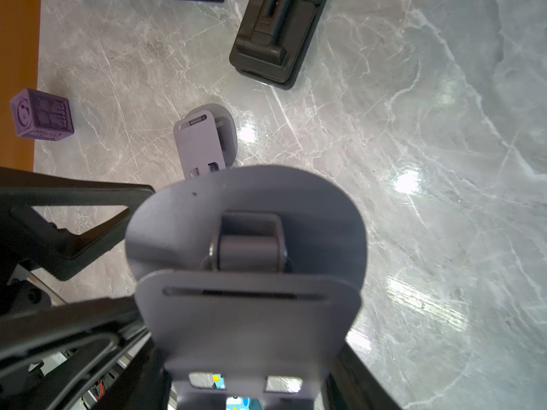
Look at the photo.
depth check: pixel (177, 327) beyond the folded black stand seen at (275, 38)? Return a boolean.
False
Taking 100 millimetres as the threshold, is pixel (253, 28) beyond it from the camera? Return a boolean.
True
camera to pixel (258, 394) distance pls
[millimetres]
Around 86 millimetres.
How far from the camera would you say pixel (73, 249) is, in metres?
Around 0.121 metres.
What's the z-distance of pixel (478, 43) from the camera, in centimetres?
Around 20.1 centimetres.
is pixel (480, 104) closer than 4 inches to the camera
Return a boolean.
False
